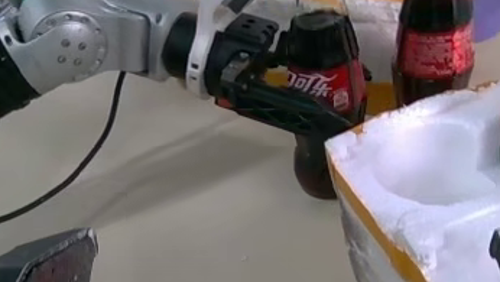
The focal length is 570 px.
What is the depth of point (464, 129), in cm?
31.4
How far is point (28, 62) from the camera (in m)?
0.39
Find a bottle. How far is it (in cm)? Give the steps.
Location: (435, 52)
Edges: (403, 3), (471, 3)
Span in pixels = 471 - 403 = 68 px
Actual span ≈ 4.4 cm
Depth = focal length * actual span / span in pixels = 570 * 4.4 / 68 = 36.9 cm
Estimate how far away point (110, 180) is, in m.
0.50
